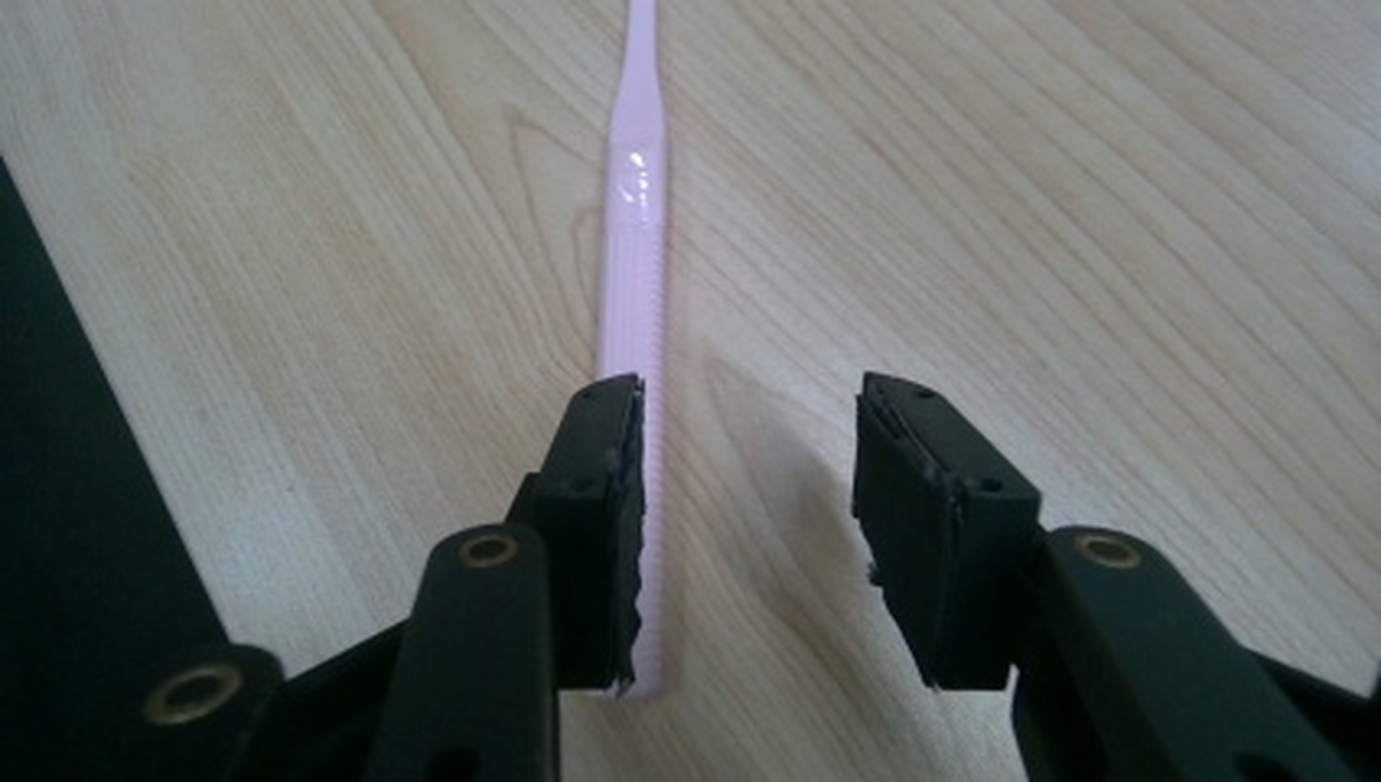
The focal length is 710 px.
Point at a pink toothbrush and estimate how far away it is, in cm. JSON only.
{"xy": [636, 187], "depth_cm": 14.7}
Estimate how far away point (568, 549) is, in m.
0.073
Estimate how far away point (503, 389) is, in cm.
13.9
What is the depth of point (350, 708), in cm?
6.1
